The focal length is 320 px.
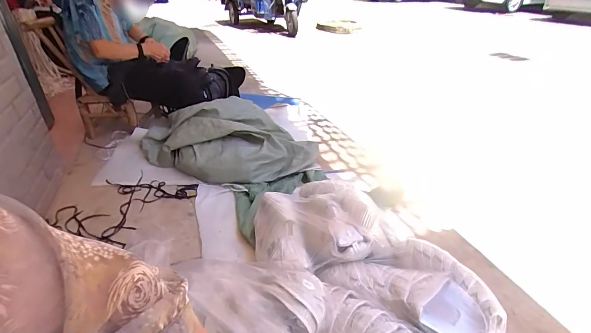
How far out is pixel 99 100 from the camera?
1.722 metres

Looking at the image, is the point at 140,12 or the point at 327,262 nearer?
the point at 327,262

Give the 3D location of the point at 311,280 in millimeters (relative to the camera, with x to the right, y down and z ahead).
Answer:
(37, 268, 758)

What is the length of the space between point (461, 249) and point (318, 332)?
0.692m

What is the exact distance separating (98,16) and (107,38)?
9.3 centimetres

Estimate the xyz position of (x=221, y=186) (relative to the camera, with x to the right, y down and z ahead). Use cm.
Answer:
(-32.8, 8.7, 142.2)

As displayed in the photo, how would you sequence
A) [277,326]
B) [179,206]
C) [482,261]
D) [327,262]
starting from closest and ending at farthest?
[277,326], [327,262], [482,261], [179,206]

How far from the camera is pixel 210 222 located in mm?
1228

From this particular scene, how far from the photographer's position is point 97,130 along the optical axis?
1908mm

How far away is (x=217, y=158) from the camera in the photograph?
56.83 inches

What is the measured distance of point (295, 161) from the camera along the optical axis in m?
1.545

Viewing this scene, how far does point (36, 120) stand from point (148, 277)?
4.414 ft

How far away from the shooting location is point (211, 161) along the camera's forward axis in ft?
4.738

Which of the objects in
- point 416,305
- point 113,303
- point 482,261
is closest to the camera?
point 113,303

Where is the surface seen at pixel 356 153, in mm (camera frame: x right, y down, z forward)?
(345, -76, 1818)

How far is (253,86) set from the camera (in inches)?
112.44

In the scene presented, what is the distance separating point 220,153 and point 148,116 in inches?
38.23

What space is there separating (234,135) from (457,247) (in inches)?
39.86

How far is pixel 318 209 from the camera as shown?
1025 mm

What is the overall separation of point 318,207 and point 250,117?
804mm

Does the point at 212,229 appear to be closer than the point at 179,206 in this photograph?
Yes

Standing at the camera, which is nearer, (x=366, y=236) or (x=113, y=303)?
(x=113, y=303)

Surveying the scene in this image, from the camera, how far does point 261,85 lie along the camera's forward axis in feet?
9.396
